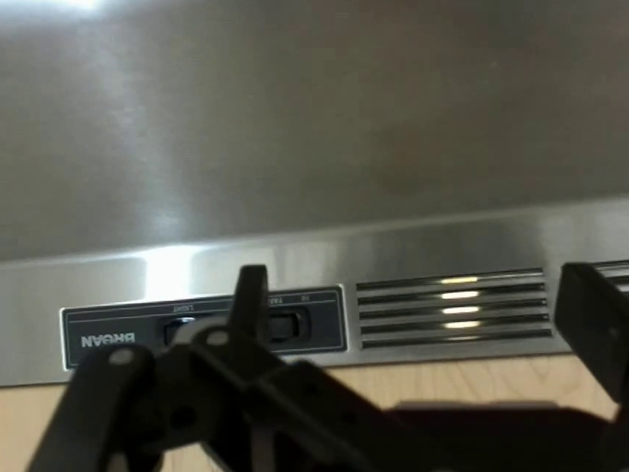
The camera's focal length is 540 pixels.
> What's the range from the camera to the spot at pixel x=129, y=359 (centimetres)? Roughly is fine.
about 10 cm
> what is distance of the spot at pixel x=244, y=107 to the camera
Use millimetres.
about 165 mm
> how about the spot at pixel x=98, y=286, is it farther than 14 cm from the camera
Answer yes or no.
yes
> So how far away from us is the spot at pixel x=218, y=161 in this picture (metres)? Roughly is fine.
about 0.19 m
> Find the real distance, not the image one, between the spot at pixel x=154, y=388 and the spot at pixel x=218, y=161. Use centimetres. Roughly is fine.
about 10 cm
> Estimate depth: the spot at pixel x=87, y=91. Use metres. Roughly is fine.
about 0.16 m
